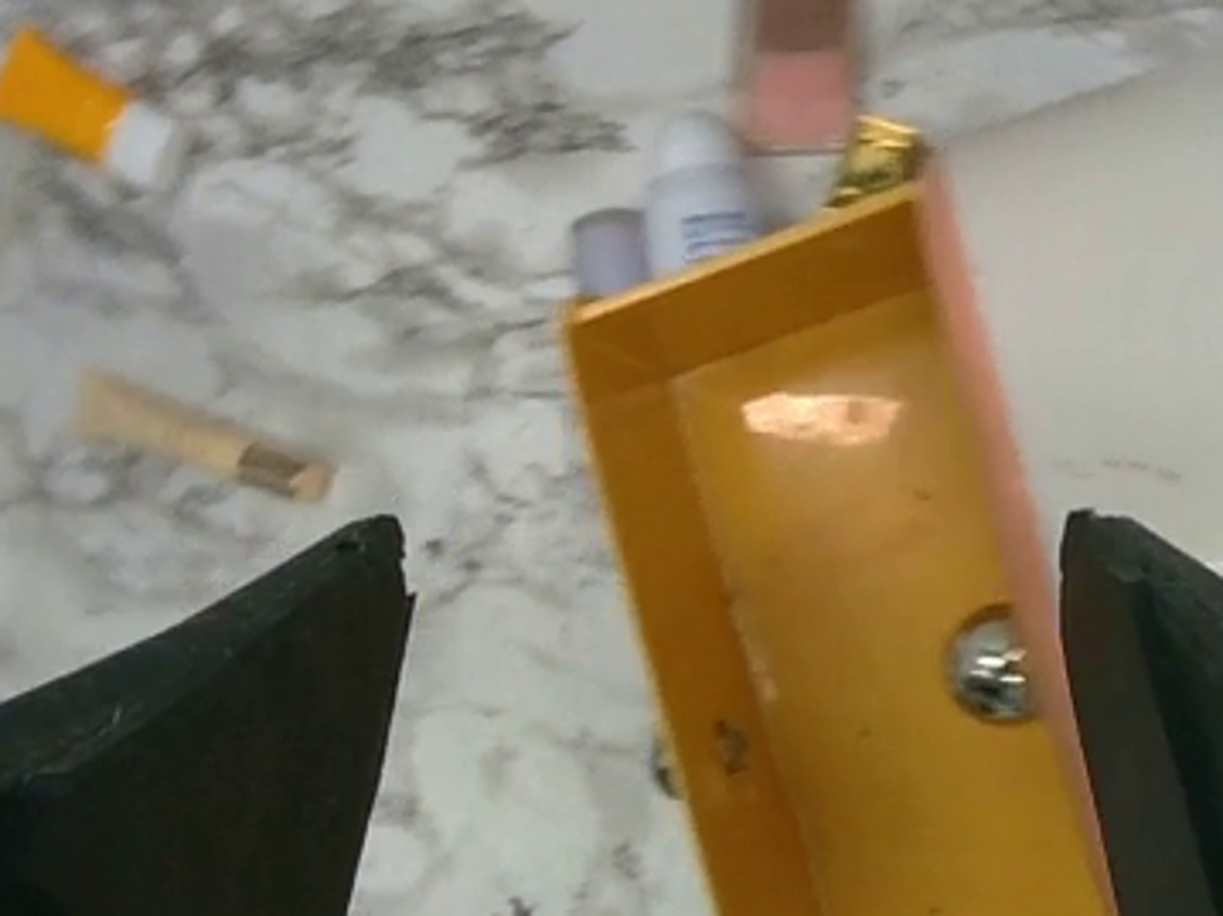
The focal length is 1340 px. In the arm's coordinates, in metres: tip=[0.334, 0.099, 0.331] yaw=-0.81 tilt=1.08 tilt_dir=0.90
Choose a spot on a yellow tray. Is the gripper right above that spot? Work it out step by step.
Yellow tray: at (792, 475)
Spot straight below the gripper: (984, 594)
Gap right in the image ~ -0.052 m
Gap up in the image ~ 0.033 m
Image right, in the arm's axes = (cos(yaw), sin(yaw)) = (cos(-0.81), sin(-0.81)) = (0.689, -0.724)
Image up, in the arm's axes = (-sin(yaw), cos(yaw)) = (0.724, 0.689)
Move = gap right * image right + gap up * image up = -0.052 * (0.689, -0.724) + 0.033 * (0.724, 0.689) = (-0.012, 0.060) m
Goal = tip + move = (0.334, 0.099) + (-0.012, 0.060) = (0.322, 0.159) m
Length of the move = sqrt((-0.012)**2 + 0.060**2) = 0.061 m
Lined up (within 0.02 m)? 0.061 >= 0.02, so no
